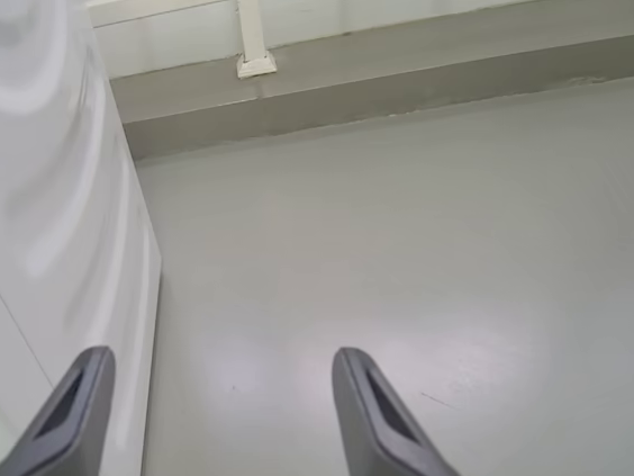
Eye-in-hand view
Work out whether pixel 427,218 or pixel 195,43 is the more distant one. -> The farther one is pixel 195,43.
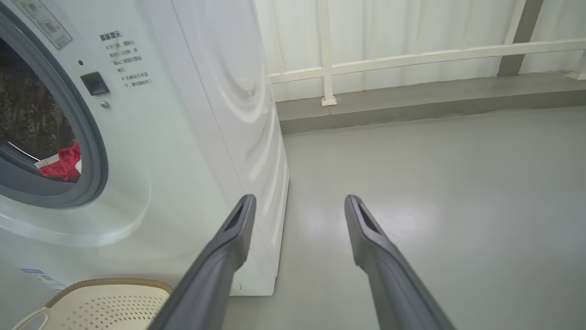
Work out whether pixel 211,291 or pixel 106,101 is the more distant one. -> The farther one is pixel 106,101.
